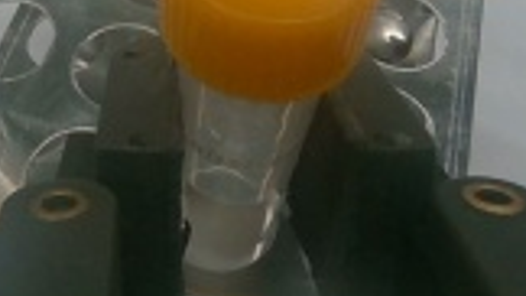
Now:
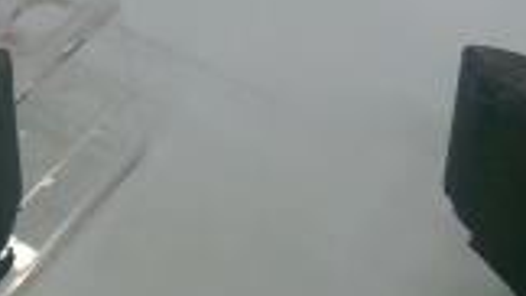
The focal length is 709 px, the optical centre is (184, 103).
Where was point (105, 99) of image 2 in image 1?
out of view
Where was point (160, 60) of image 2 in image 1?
out of view
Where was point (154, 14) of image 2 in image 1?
out of view
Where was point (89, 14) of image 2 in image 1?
out of view
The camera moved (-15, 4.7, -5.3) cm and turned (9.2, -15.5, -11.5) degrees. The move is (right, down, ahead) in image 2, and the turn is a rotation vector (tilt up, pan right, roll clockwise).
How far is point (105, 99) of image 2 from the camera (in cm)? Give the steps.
In image 1: out of view, so can't triangulate
Depth ~ 27.3 cm
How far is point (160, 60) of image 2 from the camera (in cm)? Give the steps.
In image 1: out of view, so can't triangulate
Depth ~ 28.4 cm
